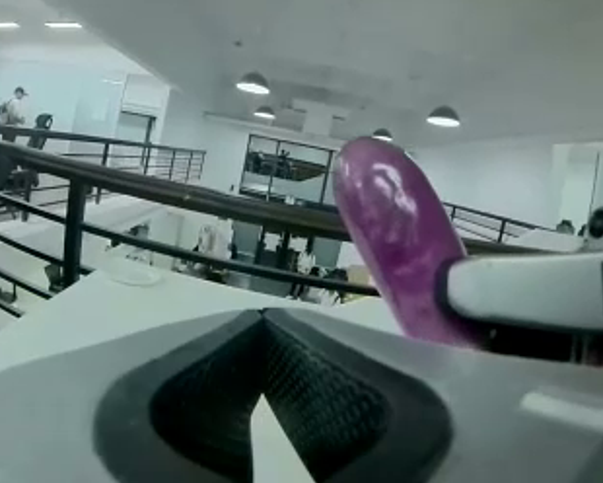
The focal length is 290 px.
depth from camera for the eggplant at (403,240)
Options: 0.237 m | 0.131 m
0.131 m
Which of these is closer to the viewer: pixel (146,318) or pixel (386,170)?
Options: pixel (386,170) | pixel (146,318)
pixel (386,170)
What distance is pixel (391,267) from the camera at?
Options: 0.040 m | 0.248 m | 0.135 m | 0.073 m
0.135 m
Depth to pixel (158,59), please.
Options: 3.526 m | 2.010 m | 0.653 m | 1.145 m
3.526 m
